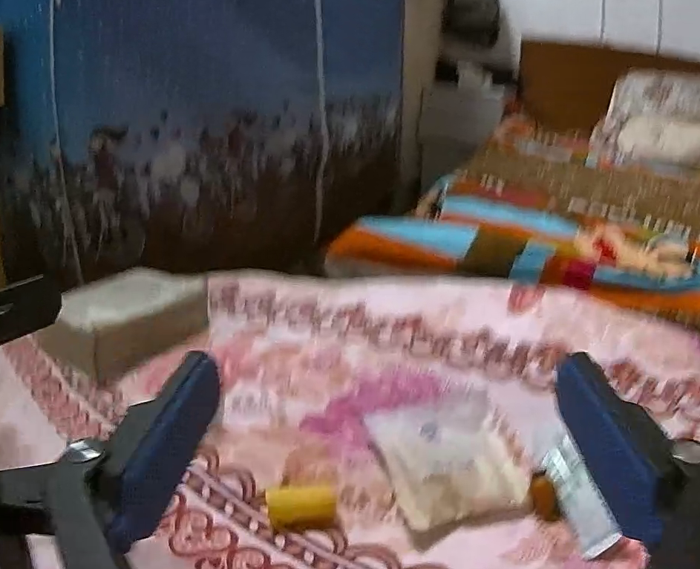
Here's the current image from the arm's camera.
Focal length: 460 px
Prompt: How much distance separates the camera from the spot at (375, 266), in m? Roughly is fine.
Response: ~0.65 meters

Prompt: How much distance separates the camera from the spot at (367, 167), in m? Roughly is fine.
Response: ~1.60 meters

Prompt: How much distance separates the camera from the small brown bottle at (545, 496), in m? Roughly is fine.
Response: ~0.17 meters

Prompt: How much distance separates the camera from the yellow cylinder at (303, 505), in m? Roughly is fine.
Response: ~0.17 meters

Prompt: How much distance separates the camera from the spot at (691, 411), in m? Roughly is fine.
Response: ~0.20 meters

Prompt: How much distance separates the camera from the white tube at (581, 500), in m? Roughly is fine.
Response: ~0.16 meters

